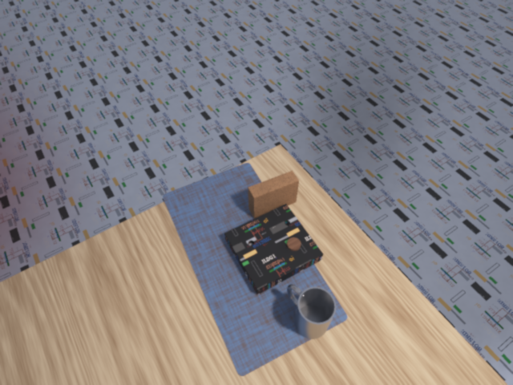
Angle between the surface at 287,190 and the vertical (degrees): 0
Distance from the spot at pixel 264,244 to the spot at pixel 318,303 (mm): 173
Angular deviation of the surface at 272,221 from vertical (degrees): 90
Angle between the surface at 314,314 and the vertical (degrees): 90
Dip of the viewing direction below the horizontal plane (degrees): 54
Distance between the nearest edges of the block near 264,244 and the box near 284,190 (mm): 10
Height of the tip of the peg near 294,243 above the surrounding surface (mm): 7
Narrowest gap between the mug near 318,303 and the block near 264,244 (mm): 36
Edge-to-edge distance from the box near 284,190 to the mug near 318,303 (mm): 208
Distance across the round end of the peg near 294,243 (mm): 31
